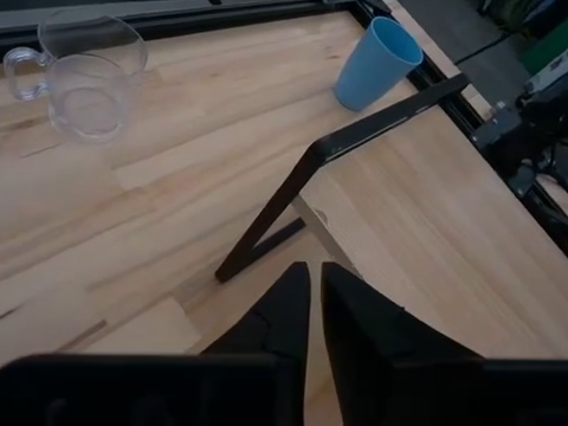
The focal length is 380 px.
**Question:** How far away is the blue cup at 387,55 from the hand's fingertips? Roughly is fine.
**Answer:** 41 cm away.

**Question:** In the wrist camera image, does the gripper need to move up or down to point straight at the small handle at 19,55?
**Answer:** Looks like up.

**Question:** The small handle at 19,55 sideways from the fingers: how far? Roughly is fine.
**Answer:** Estimate: 19 cm left.

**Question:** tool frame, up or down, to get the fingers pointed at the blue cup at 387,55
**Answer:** Move the gripper up.

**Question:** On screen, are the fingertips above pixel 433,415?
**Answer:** Yes.

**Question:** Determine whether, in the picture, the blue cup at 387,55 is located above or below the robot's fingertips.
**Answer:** The blue cup at 387,55 appears above the robot's fingertips in the picture.

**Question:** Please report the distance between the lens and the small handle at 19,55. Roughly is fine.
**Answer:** Around 26 cm.

